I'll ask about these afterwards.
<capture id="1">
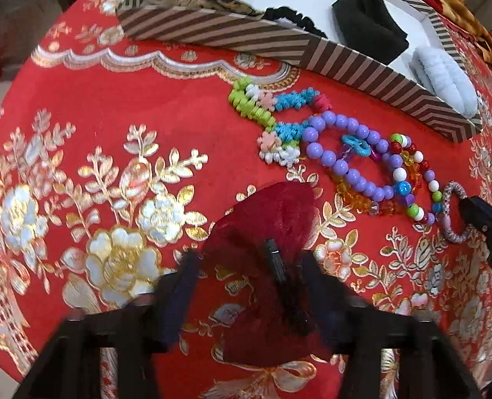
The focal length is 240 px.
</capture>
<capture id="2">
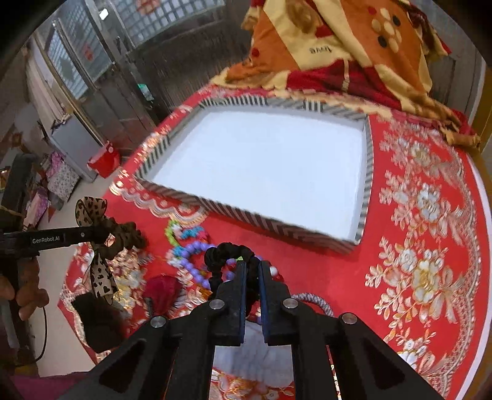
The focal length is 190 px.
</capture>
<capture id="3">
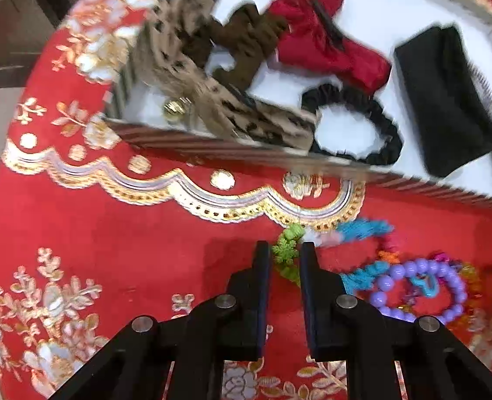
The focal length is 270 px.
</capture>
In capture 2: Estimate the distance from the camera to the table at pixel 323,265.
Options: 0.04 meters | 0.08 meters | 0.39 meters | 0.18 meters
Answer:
0.18 meters
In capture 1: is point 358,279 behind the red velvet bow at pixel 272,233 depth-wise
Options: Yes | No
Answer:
Yes
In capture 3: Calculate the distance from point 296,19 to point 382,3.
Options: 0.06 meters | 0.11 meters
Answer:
0.11 meters
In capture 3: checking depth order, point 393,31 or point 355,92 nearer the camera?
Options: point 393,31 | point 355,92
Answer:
point 355,92
